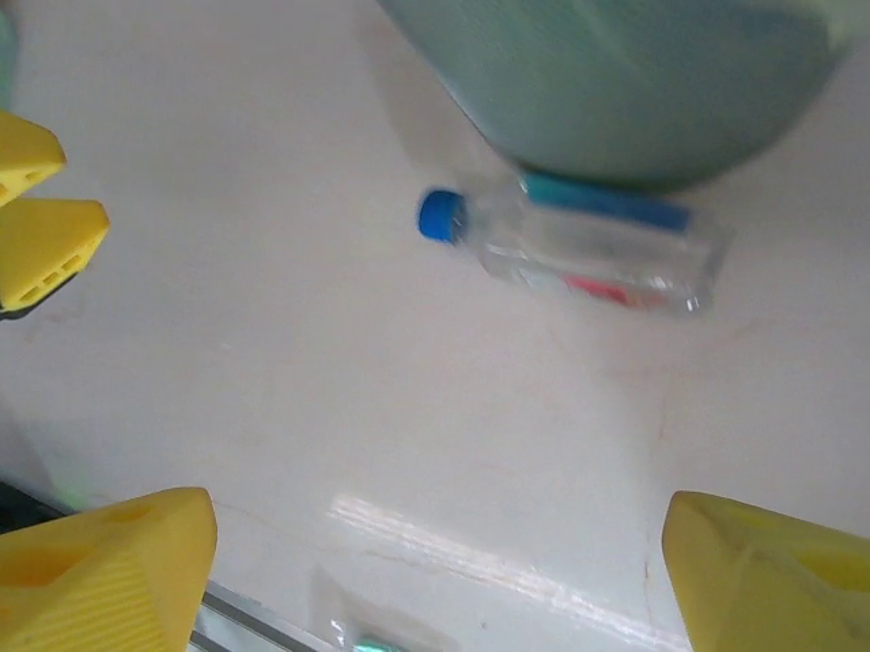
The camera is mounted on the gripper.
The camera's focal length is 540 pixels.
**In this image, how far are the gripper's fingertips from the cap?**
The cap is located 23.0 centimetres from the end effector's fingertips.

